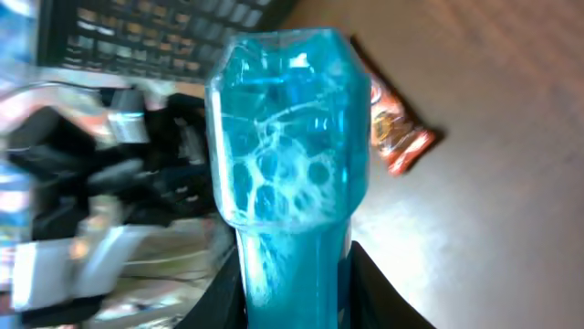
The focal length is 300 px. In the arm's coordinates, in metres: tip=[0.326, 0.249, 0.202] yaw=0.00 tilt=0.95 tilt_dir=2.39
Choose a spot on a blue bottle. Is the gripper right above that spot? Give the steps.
Blue bottle: at (288, 85)
Spot straight below the gripper: (476, 234)
Error right in the image: about 0.031 m (as if seen from straight overhead; perspective puts the point's pixel left of the landing spot)
Error up in the image: about 0.044 m
Image right, in the arm's axes = (cos(yaw), sin(yaw)) = (cos(0.00), sin(0.00)) = (1.000, 0.000)
Image up, in the arm's axes = (-sin(yaw), cos(yaw)) = (0.000, 1.000)
Move = error right * image right + error up * image up = 0.031 * (1.000, 0.000) + 0.044 * (0.000, 1.000) = (0.031, 0.044) m
Target = tip + move = (0.326, 0.249) + (0.031, 0.044) = (0.357, 0.293) m
Distance to move = sqrt(0.031^2 + 0.044^2) = 0.054 m
Lined up (within 0.02 m)? 0.054 >= 0.02, so no
